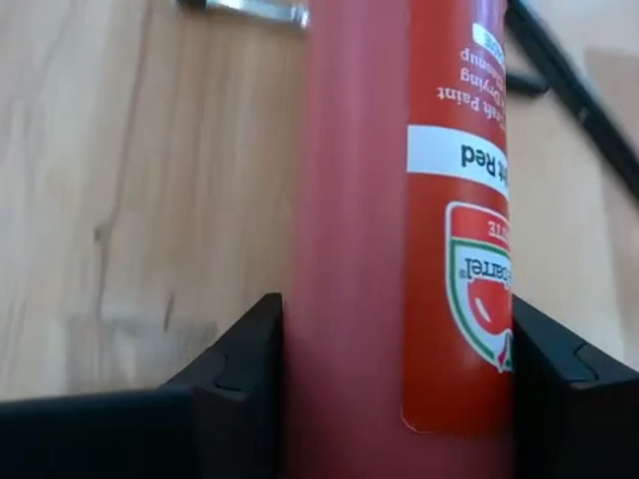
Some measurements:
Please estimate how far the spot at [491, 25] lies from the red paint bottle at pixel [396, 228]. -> roughly 5.0 centimeters
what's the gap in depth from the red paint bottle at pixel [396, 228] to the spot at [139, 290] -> roughly 4.7 centimeters
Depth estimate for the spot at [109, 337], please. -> roughly 11.6 centimeters
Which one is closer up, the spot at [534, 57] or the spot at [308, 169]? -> the spot at [308, 169]
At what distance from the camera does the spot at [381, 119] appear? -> roughly 7.7 centimeters
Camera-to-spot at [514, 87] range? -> roughly 15.3 centimeters
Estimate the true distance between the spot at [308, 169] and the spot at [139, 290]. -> roughly 6.5 centimeters
